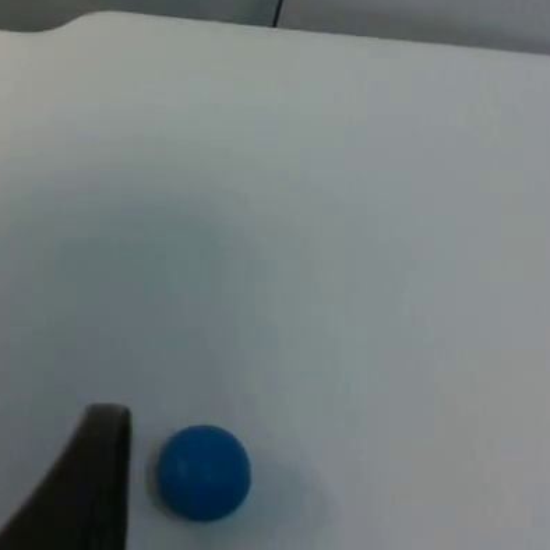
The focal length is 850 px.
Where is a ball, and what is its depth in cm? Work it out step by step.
Location: (201, 471)
Edges: (155, 473), (250, 473)
Span in pixels = 250 - 155 = 95 px
Actual span ≈ 4.4 cm
Distance from the camera = focal length · actual span / span in pixels = 850 · 4.4 / 95 = 39.4 cm
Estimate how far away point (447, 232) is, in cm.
51.4
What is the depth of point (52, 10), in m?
0.62
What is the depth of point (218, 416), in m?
0.44
